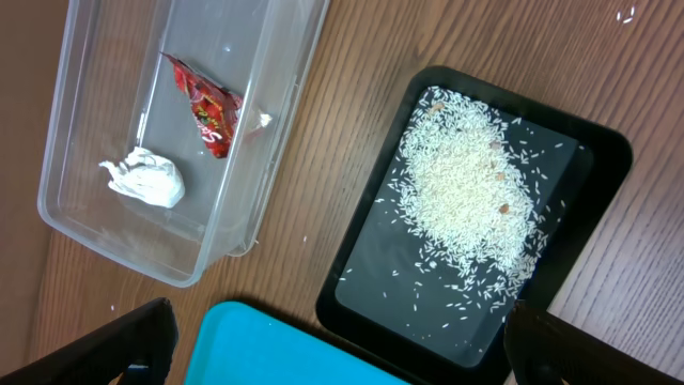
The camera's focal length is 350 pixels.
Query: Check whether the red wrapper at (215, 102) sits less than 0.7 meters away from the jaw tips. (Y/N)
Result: Y
